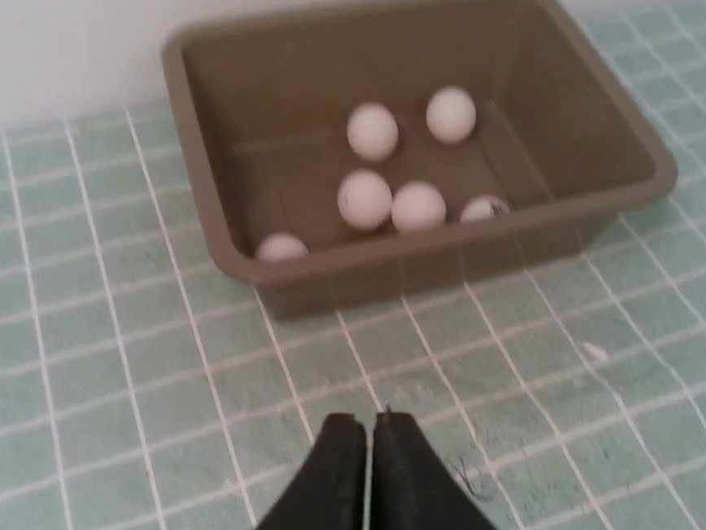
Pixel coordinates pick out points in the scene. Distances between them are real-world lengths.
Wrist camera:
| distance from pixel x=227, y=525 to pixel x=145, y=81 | 36.7 cm. |
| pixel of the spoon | Not visible. |
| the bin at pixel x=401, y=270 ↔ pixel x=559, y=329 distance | 12.4 cm. |
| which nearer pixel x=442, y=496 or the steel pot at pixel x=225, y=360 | Not in frame. |
